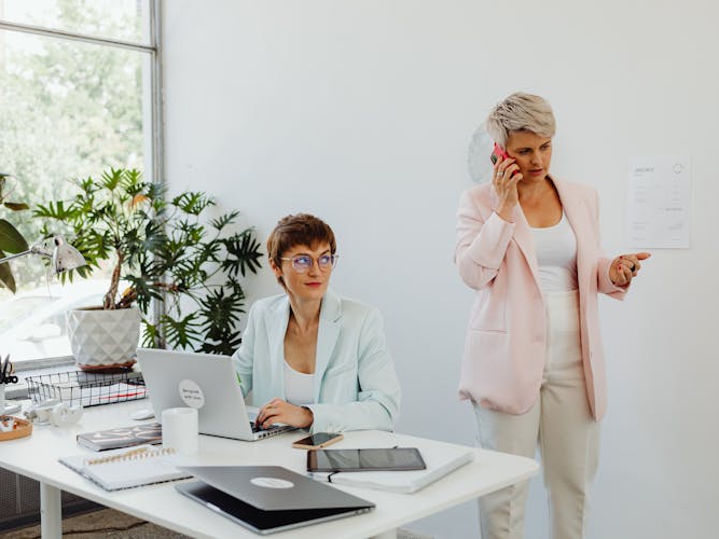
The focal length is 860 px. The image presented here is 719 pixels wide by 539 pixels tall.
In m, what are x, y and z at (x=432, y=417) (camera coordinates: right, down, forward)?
(0.31, 0.62, 3.59)

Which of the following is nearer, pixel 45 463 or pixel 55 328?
pixel 45 463

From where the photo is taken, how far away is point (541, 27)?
3.17 meters

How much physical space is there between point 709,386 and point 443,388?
1.09 metres

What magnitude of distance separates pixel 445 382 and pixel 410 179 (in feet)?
2.84

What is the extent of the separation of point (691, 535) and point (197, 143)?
315 centimetres

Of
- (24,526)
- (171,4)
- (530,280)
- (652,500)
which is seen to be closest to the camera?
(530,280)

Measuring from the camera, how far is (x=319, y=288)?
2.46 meters

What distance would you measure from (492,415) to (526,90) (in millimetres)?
1339

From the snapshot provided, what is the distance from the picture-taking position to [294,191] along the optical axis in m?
4.16

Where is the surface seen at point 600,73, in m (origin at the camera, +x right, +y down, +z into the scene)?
(0.85, -0.69, 3.02)

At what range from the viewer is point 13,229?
351 centimetres

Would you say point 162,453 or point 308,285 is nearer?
point 162,453

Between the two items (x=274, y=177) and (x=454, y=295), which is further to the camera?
(x=274, y=177)

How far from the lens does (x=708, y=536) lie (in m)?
2.84

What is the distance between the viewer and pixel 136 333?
4173 mm

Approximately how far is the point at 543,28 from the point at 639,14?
0.37 metres

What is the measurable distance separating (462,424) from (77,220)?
85.0 inches

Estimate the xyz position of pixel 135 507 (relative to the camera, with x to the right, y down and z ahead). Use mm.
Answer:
(-437, 463, 1662)

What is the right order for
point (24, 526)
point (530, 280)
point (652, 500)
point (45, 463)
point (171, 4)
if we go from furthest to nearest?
1. point (171, 4)
2. point (24, 526)
3. point (652, 500)
4. point (530, 280)
5. point (45, 463)

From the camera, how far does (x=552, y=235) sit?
8.16 feet

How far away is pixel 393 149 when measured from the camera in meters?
3.69

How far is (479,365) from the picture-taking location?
2.52 m
